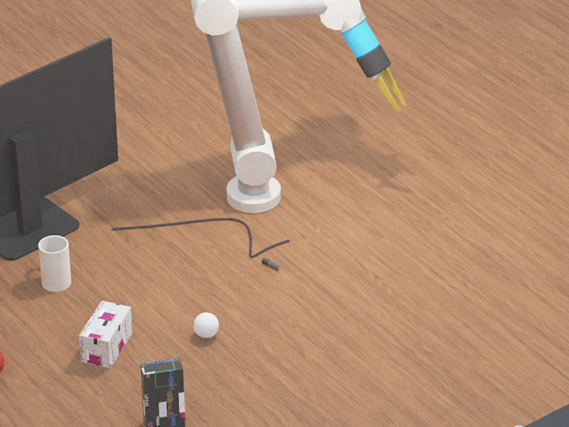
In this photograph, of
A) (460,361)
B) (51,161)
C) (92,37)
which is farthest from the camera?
(92,37)

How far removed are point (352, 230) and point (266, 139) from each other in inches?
11.94

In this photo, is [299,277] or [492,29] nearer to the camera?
[299,277]

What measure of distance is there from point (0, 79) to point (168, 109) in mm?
481

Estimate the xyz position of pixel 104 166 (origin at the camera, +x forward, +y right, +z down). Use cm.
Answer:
(518.3, -44.0, -11.6)

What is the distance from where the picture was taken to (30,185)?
4.998 metres

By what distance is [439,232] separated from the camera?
508.8cm

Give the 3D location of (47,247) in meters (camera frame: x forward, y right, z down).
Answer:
(4.900, -0.549, 0.078)

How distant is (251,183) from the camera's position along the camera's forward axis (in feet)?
16.758

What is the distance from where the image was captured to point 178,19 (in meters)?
5.897

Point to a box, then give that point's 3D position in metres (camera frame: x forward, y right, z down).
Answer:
(163, 393), at (4.453, -0.255, 0.380)

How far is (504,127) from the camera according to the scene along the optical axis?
5.455 m

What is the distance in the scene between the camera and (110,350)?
4.657 metres

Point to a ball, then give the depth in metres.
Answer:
(205, 325), 4.727 metres

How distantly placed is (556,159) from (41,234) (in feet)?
4.298

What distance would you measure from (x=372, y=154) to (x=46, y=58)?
98.1 centimetres

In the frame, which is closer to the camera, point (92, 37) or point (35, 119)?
point (35, 119)

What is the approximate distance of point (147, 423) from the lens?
449.2 cm

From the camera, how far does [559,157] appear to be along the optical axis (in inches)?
210.42
